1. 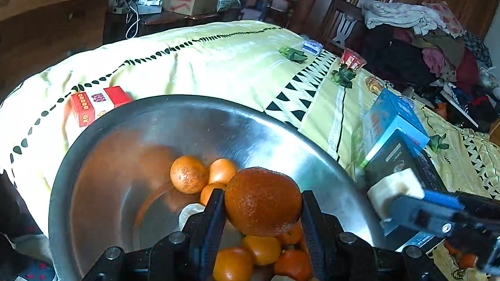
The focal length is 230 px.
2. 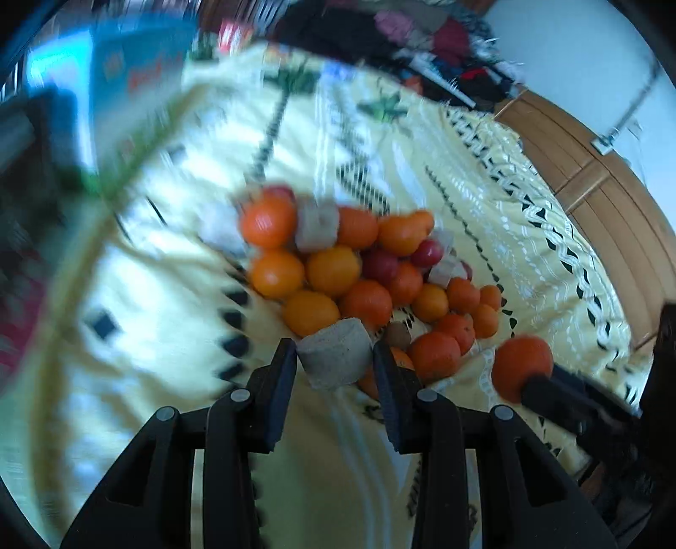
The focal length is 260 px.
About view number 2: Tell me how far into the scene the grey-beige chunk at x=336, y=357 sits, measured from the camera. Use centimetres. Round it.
11
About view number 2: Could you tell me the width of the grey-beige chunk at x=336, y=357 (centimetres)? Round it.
3
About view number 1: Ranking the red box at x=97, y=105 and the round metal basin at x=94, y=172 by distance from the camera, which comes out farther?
red box
